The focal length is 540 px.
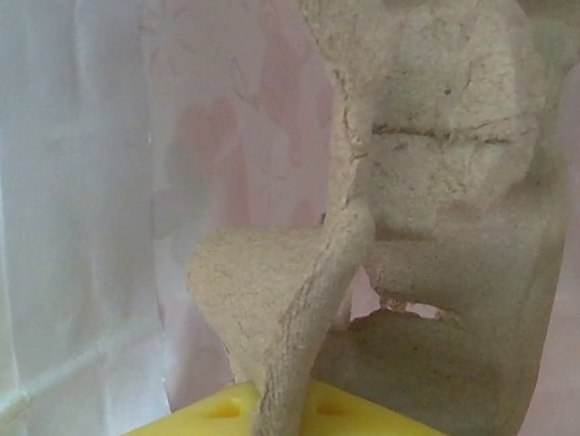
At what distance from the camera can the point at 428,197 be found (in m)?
0.079

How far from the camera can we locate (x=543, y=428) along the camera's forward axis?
12.31 inches

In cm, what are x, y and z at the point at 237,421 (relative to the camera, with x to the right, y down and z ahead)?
(-0.7, 2.8, 7.5)

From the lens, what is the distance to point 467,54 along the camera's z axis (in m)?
0.074

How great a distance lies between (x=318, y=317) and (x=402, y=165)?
0.027 m

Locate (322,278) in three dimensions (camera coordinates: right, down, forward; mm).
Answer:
(4, 7, 64)

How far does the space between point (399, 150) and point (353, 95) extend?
13 mm

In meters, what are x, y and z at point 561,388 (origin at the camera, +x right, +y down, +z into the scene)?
(0.151, 0.095, 0.306)

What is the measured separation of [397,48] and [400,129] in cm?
1.2

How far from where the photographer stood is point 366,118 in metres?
0.070

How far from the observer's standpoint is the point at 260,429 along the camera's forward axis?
0.205 ft

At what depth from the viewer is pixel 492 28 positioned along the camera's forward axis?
0.074 m

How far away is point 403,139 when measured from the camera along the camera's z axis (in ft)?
0.258

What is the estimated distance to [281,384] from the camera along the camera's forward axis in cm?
6.2

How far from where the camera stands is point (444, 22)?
7.3 cm

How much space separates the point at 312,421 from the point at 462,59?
2.12 inches

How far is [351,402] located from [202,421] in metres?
0.022
